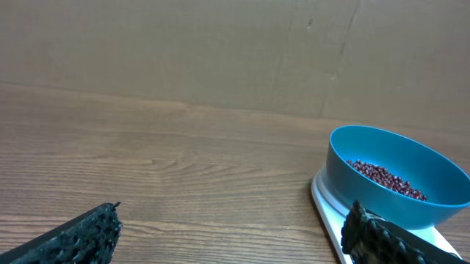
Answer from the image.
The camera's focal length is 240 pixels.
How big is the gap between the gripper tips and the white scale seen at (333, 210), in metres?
Roughly 0.263 metres
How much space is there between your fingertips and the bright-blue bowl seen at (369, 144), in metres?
Roughly 0.365 metres
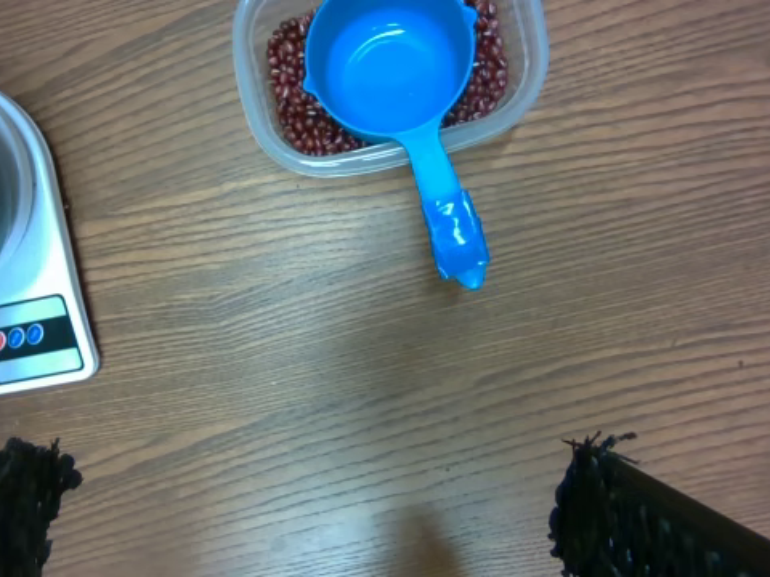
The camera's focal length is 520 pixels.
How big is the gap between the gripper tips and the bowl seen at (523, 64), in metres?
Roughly 0.255 metres
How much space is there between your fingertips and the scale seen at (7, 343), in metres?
Roughly 0.338 metres
